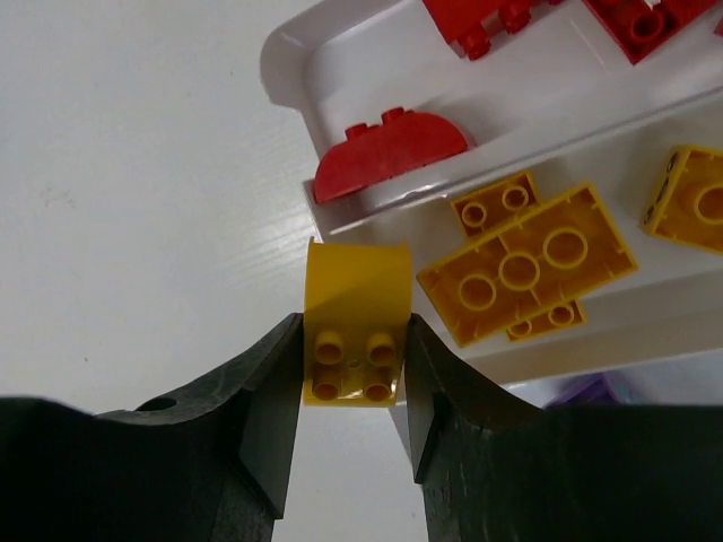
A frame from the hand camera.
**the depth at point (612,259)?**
13.8 centimetres

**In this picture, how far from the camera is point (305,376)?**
13.9 centimetres

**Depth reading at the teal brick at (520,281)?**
This image doesn't seem to have a teal brick in it.

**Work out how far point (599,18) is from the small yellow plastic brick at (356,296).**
12.1 centimetres

